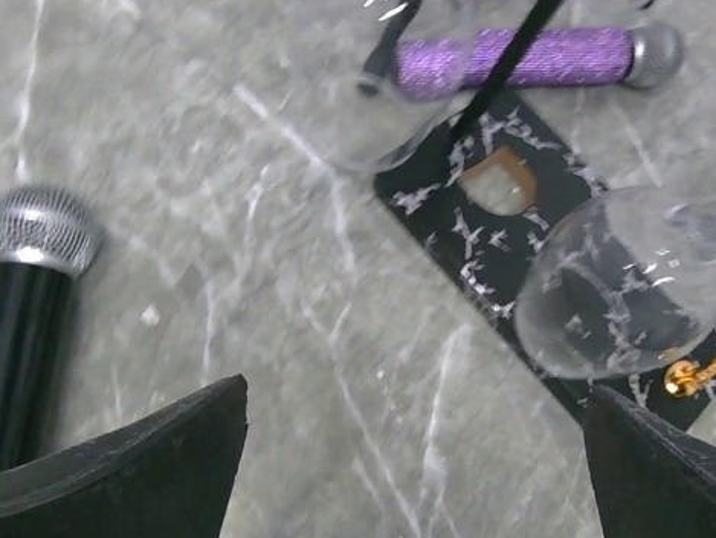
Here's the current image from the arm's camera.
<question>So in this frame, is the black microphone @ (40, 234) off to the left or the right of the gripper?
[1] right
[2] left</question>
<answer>2</answer>
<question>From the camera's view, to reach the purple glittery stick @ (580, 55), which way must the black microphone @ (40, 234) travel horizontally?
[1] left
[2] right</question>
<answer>2</answer>
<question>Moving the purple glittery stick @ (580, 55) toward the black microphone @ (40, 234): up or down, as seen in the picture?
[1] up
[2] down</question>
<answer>2</answer>
